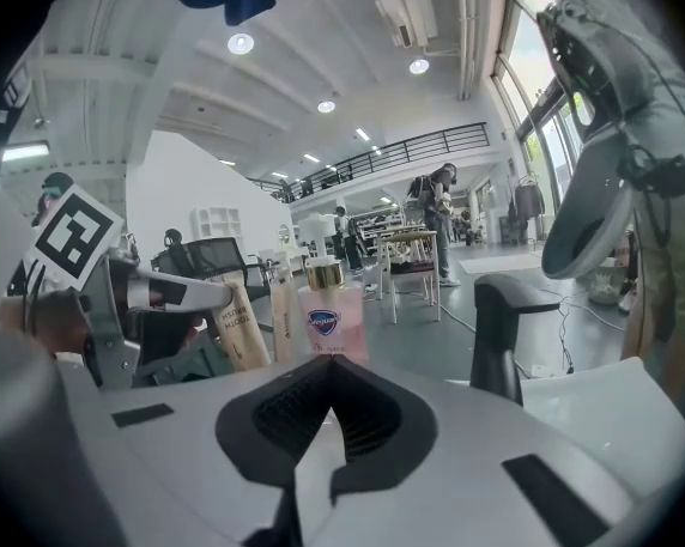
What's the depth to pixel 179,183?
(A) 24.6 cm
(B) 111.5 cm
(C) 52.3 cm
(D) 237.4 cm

(D)

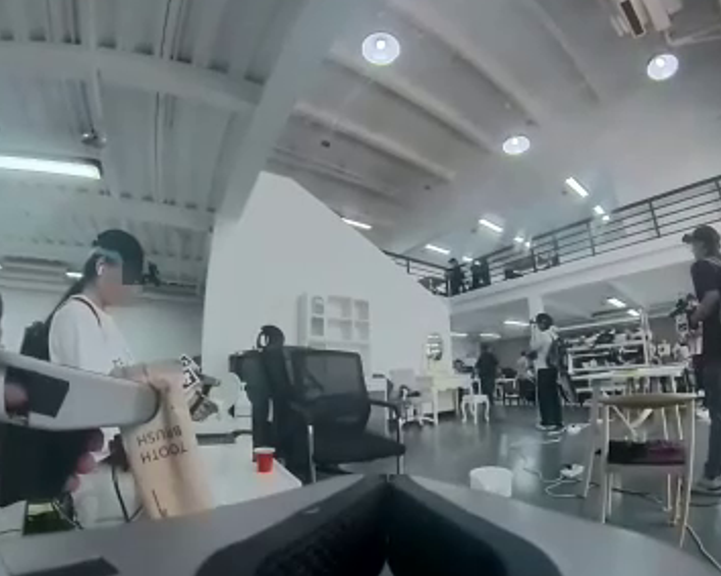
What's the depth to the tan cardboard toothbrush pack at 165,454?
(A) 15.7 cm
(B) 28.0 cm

(A)

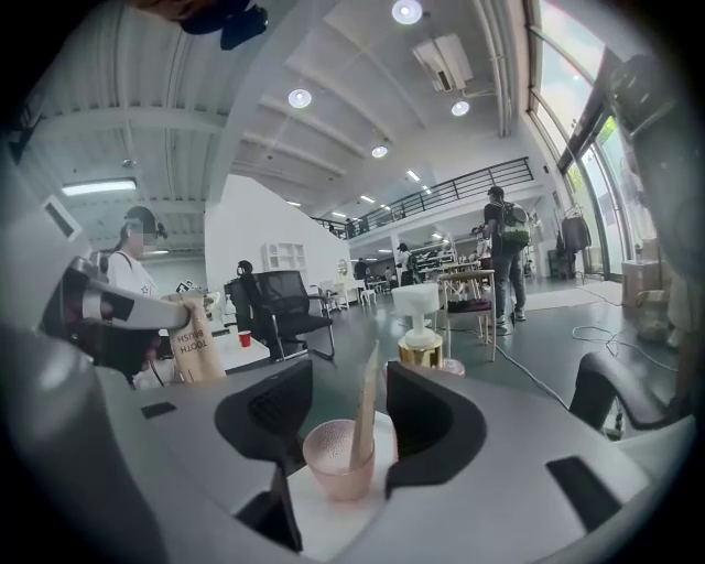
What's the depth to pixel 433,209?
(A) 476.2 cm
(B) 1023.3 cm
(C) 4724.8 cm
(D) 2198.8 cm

(A)

